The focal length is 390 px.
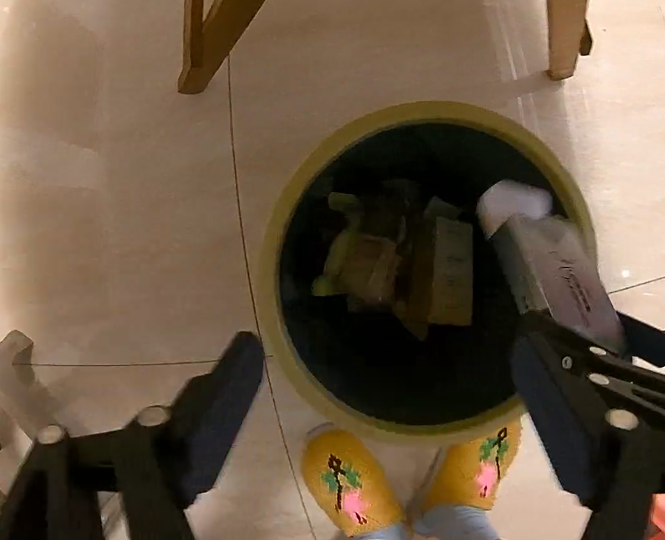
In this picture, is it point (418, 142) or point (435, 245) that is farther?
point (435, 245)

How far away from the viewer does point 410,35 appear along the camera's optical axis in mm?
442

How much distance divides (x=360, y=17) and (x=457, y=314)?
1.293 ft

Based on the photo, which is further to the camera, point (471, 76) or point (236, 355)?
point (471, 76)

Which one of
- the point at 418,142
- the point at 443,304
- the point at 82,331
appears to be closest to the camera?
the point at 418,142

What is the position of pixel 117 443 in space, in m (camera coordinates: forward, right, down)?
(0.074, -0.050, 0.040)

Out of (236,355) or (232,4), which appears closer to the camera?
(236,355)

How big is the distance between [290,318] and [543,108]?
0.45 metres

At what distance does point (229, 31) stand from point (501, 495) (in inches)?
28.78

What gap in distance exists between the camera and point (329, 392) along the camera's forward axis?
0.845 feet

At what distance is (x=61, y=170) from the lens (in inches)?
18.46

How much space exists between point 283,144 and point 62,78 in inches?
15.39

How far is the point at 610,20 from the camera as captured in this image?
42.7 cm

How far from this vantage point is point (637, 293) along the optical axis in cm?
49.0

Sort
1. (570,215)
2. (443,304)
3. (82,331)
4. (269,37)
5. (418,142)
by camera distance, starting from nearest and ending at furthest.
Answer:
(570,215) < (418,142) < (443,304) < (269,37) < (82,331)

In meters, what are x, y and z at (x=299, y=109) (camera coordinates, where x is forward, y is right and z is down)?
(0.459, -0.045, -0.197)

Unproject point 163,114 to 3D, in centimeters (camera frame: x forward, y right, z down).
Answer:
(46.0, -23.0, -19.8)

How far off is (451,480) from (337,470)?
16.0cm

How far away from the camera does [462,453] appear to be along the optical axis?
1.577 feet

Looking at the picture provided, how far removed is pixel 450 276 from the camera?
398 millimetres

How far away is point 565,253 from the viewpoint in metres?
0.17

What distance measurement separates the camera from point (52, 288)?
492 millimetres

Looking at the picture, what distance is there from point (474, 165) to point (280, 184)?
9.60 inches
